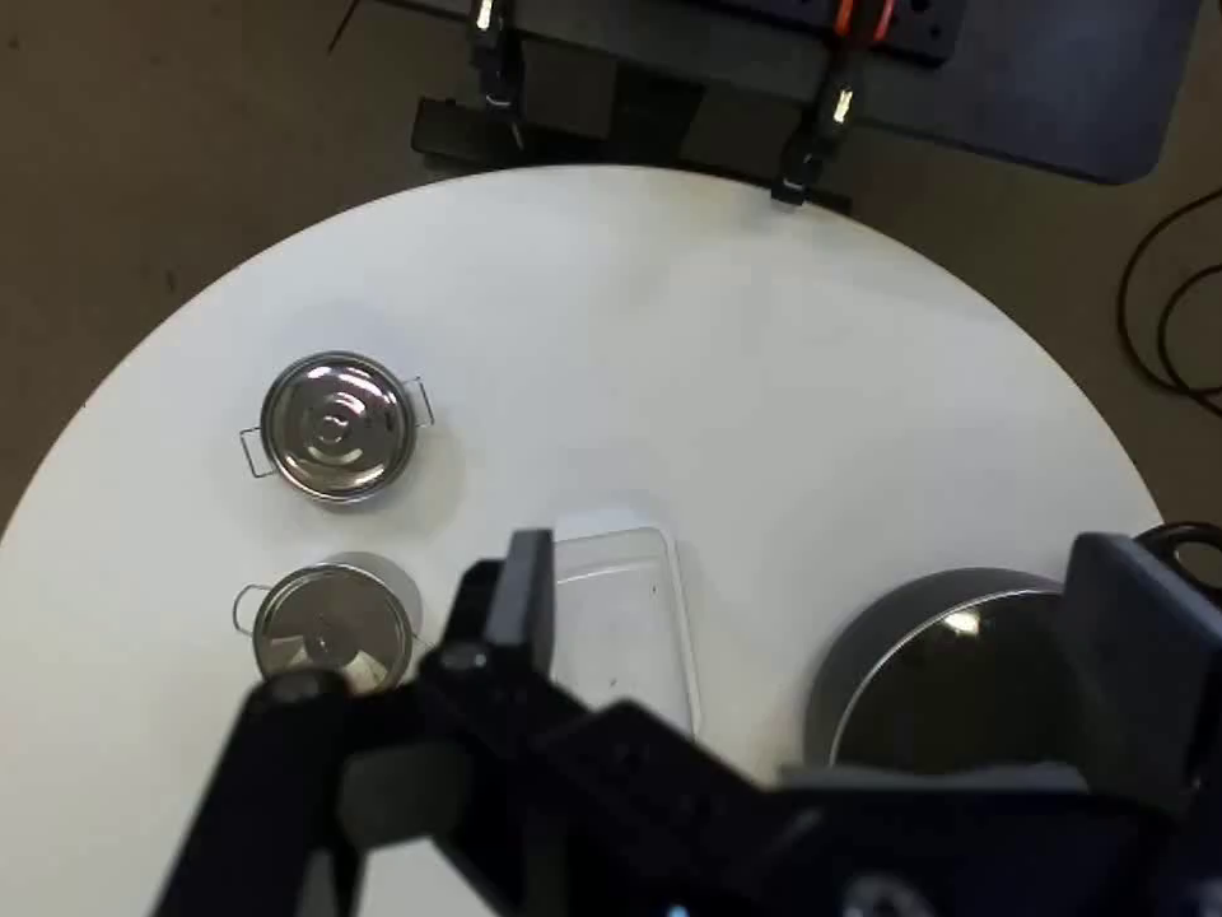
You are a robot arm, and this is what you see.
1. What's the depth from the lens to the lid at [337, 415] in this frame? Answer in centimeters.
62.4 cm.
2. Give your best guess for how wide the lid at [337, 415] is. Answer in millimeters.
Something like 102 mm.
